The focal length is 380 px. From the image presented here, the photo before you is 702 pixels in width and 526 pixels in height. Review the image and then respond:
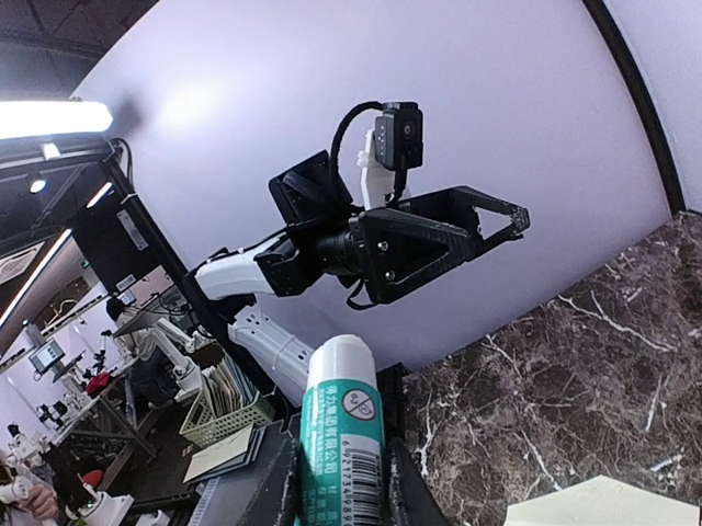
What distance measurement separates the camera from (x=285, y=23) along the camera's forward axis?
588 mm

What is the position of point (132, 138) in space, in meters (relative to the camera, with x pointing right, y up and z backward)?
(-0.439, 0.263, -0.679)

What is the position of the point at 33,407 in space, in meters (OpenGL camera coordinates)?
(-2.828, -1.320, -2.480)

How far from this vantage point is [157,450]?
2780 mm

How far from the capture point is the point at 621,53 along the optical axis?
51.0cm

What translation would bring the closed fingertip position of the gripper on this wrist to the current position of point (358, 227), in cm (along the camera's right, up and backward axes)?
(1.2, 7.8, -17.3)

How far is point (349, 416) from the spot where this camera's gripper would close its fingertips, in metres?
0.014

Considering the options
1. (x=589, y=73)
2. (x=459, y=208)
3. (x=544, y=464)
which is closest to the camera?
(x=459, y=208)

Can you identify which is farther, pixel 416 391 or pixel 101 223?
pixel 101 223

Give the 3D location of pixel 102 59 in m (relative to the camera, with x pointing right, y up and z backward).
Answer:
(-0.523, 0.448, -0.627)

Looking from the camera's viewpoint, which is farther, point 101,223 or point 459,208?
point 101,223

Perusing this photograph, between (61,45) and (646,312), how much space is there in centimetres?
343.3

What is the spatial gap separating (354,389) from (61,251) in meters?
6.629

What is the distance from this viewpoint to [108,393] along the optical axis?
308.9 cm

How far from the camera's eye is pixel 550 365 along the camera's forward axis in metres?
0.505

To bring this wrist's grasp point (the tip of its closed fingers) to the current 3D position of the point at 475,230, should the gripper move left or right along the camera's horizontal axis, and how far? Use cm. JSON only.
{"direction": "right", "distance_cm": 11.6}

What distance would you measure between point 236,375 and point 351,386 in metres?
0.905

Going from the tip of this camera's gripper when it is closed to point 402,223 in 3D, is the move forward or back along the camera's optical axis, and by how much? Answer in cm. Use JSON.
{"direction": "forward", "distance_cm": 14.9}

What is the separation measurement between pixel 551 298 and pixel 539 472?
1.236 ft

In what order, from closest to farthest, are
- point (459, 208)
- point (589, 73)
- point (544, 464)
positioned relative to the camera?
1. point (459, 208)
2. point (544, 464)
3. point (589, 73)

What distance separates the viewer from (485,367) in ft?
1.975

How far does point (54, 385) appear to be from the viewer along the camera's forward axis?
103.26 inches

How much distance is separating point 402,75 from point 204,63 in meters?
0.375

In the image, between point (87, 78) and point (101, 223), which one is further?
point (101, 223)

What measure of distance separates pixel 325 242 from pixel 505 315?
0.498 meters

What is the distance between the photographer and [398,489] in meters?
0.067

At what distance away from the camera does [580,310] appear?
0.558 meters
